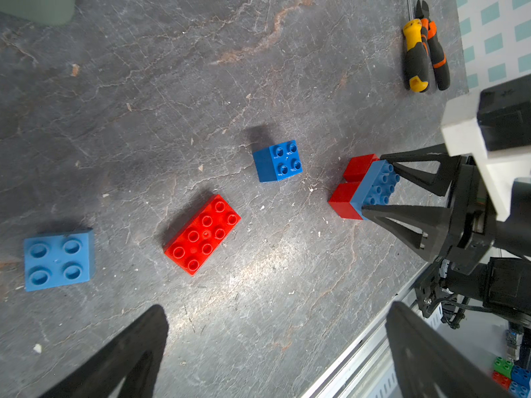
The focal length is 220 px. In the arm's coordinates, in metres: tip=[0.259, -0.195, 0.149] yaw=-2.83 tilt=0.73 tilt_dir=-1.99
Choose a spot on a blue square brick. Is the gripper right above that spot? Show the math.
Blue square brick: pixel (278, 160)
Where the gripper would land: (206, 260)
Error right in the picture ≈ 0.063 m
Error up in the picture ≈ 0.086 m
Picture right, in the arm's axes = (cos(yaw), sin(yaw)) = (cos(-2.83), sin(-2.83)) = (-0.952, -0.307)
Picture up, in the arm's axes = (-sin(yaw), cos(yaw)) = (0.307, -0.952)
Move = error right × picture right + error up × picture up = 0.063 × (-0.952, -0.307) + 0.086 × (0.307, -0.952) = (-0.034, -0.101) m
Target = tip + move = (0.259, -0.195) + (-0.034, -0.101) = (0.225, -0.296) m
Distance to move = √((-0.034)² + (-0.101)²) = 0.107 m
Lined up (within 0.02 m)? 0.107 ≥ 0.02, so no
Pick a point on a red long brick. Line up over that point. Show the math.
Red long brick: pixel (203, 234)
Where the gripper would land: (206, 260)
Error right in the picture ≈ -0.003 m
Error up in the picture ≈ 0.021 m
Picture right, in the arm's axes = (cos(yaw), sin(yaw)) = (cos(-2.83), sin(-2.83)) = (-0.952, -0.307)
Picture up, in the arm's axes = (-sin(yaw), cos(yaw)) = (0.307, -0.952)
Move = error right × picture right + error up × picture up = -0.003 × (-0.952, -0.307) + 0.021 × (0.307, -0.952) = (0.009, -0.019) m
Target = tip + move = (0.259, -0.195) + (0.009, -0.019) = (0.268, -0.214) m
Distance to move = √(0.009² + (-0.019)²) = 0.021 m
Lined up already (within 0.02 m)? 0.021 ≥ 0.02, so no
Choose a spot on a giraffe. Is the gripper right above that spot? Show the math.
Giraffe: pixel (343, 202)
Where the gripper would land: (206, 260)
Error right in the picture ≈ 0.163 m
Error up in the picture ≈ 0.049 m
Picture right, in the arm's axes = (cos(yaw), sin(yaw)) = (cos(-2.83), sin(-2.83)) = (-0.952, -0.307)
Picture up, in the arm's axes = (-sin(yaw), cos(yaw)) = (0.307, -0.952)
Move = error right × picture right + error up × picture up = 0.163 × (-0.952, -0.307) + 0.049 × (0.307, -0.952) = (-0.140, -0.097) m
Target = tip + move = (0.259, -0.195) + (-0.140, -0.097) = (0.119, -0.292) m
Distance to move = √((-0.140)² + (-0.097)²) = 0.170 m
Lined up (within 0.02 m)? 0.170 ≥ 0.02, so no
